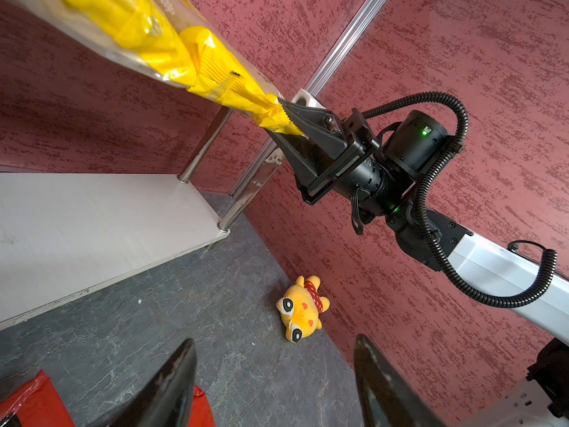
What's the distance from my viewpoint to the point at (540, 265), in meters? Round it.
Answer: 0.26 m
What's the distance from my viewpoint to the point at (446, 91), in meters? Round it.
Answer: 0.63 m
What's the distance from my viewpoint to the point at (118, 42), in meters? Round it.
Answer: 0.08 m
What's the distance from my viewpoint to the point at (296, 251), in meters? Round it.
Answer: 0.82 m
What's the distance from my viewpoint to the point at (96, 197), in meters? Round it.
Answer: 0.39 m
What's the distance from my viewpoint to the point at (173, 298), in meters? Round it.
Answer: 0.44 m
